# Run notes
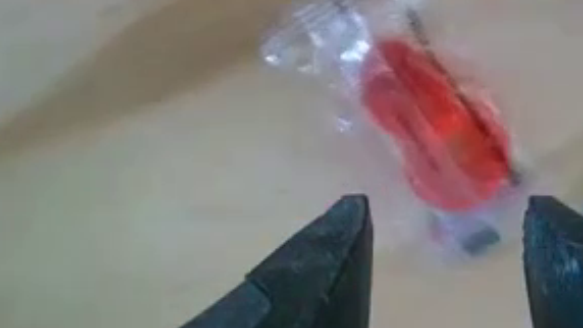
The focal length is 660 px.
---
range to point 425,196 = 15.5 cm
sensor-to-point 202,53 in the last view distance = 13.6 cm
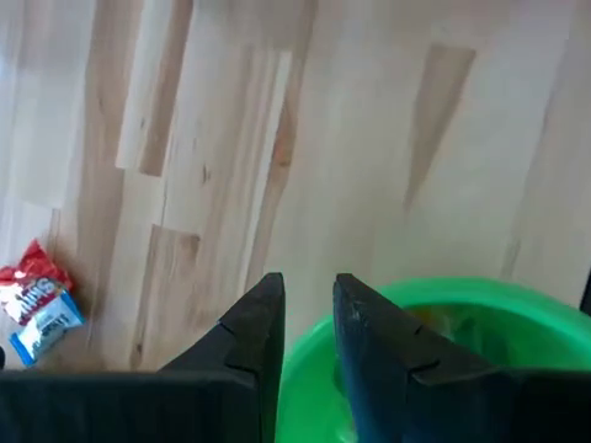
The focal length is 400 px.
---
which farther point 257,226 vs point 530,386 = Point 257,226
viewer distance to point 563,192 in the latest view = 27.4 cm
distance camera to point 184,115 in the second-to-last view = 14.0 cm
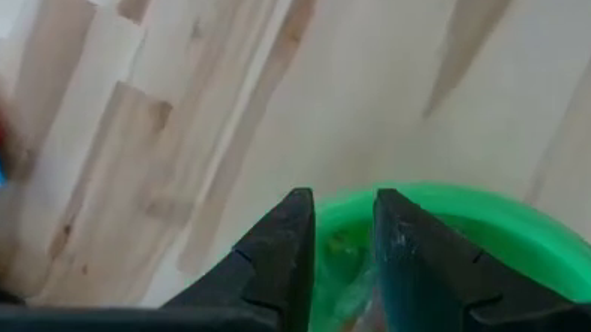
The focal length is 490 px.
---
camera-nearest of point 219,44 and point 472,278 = Point 472,278
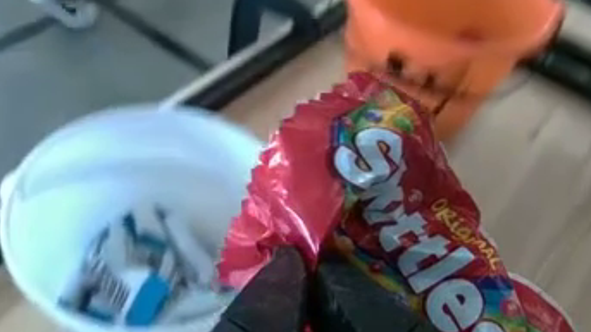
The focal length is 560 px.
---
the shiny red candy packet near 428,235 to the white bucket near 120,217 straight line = 27.8 cm
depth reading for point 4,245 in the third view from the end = 35.3 cm
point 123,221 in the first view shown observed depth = 14.9 cm
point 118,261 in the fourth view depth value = 32.7 cm
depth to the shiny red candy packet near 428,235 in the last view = 11.6 cm
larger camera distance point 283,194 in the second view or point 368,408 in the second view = Point 283,194 in the second view
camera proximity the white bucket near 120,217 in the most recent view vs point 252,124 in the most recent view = The white bucket near 120,217 in the most recent view
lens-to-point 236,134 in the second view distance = 31.0 cm
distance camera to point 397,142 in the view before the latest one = 29.7 cm
